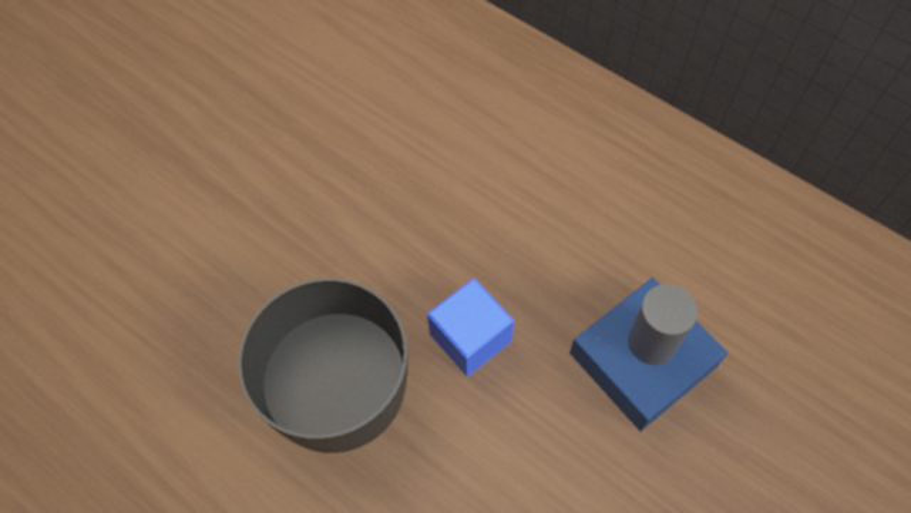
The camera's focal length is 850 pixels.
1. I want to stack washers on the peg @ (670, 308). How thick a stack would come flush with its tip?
0.047 meters
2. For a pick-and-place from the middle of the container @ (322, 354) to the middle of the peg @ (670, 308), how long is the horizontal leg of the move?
0.178 meters
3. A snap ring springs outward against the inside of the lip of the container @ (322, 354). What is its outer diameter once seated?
0.085 meters
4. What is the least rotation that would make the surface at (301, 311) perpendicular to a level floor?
5 degrees
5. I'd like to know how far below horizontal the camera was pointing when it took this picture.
64 degrees
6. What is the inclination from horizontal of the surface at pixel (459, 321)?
0 degrees
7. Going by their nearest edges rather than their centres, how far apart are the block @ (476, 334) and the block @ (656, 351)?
0.034 meters
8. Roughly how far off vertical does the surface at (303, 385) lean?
90 degrees
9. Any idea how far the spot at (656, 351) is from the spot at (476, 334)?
0.096 meters
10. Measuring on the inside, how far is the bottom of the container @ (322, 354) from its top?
0.040 meters
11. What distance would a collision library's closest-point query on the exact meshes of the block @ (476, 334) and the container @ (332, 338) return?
0.017 meters
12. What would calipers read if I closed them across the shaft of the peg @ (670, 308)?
0.027 meters
